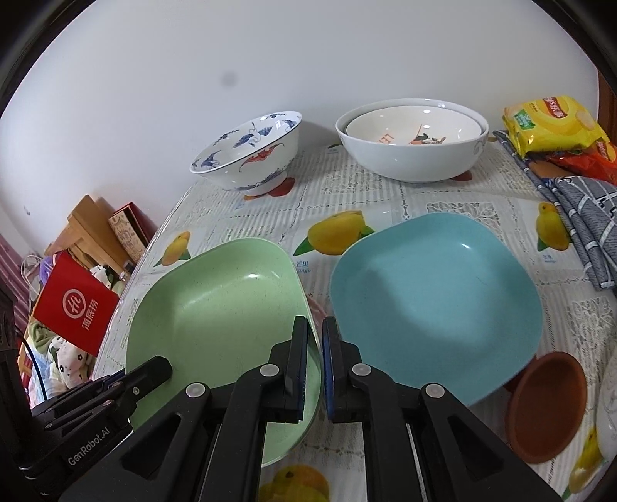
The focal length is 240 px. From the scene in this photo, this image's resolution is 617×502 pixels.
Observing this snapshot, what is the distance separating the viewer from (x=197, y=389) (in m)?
0.063

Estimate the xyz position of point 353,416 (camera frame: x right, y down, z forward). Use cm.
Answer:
(1.2, 4.8, 6.3)

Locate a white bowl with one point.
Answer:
(609, 406)

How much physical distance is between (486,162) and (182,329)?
1.318ft

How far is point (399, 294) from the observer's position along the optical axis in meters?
0.171

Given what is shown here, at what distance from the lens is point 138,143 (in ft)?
1.338

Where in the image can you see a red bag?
(73, 309)

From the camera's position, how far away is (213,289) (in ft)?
0.577

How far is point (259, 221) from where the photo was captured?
0.950 feet

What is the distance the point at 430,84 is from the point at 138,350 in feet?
1.620

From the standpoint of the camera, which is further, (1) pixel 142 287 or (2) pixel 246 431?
(1) pixel 142 287

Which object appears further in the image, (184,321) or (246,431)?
(184,321)

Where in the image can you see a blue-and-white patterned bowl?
[251,151]

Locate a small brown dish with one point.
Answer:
(548,406)

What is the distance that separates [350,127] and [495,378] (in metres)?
0.314

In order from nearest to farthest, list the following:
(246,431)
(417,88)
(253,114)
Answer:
1. (246,431)
2. (417,88)
3. (253,114)

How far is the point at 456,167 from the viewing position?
0.197 metres

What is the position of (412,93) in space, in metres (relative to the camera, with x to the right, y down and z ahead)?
(0.159, -0.273, 0.286)

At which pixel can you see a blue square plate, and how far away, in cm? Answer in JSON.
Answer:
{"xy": [436, 301], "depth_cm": 15.8}

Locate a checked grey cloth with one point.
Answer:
[586,220]

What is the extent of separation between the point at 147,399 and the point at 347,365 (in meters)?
0.142

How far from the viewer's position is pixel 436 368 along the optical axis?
12.9 cm

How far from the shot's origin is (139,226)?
23.09 inches
